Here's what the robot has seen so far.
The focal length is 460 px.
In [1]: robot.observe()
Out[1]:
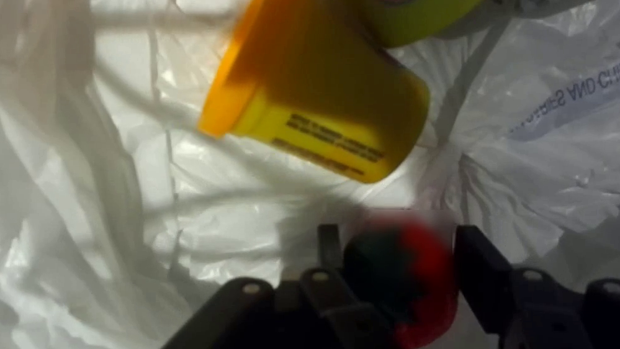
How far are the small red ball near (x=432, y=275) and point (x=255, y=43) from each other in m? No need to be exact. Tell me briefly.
Approximately 0.09 m.
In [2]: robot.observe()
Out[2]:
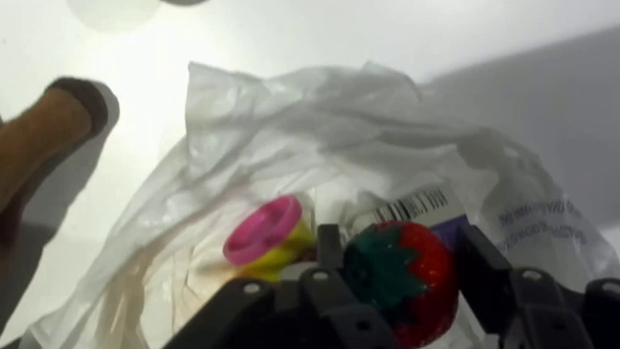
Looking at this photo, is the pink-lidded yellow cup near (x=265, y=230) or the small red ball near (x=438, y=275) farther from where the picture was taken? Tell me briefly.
the pink-lidded yellow cup
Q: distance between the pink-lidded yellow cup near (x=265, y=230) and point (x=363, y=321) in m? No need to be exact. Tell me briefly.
Estimated: 0.15 m.
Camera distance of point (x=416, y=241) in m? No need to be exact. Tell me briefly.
About 0.15 m.
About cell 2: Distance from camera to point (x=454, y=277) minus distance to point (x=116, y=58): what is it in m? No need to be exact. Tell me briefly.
Close to -0.11 m.
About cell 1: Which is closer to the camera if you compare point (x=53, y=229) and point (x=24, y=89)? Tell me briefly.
Point (x=24, y=89) is nearer.
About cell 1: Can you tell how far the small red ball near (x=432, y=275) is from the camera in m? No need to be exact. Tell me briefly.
Roughly 0.15 m from the viewpoint.
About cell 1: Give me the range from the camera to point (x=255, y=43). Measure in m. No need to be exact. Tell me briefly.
0.11 m, roughly.
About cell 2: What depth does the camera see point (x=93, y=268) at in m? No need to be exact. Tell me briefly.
Approximately 0.23 m.
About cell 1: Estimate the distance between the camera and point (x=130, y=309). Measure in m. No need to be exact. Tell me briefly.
Point (x=130, y=309) sits about 0.16 m away.
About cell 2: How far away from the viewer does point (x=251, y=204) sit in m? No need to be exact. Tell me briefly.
0.27 m from the camera.
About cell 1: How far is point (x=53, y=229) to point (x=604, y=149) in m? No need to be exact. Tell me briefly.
About 0.19 m.
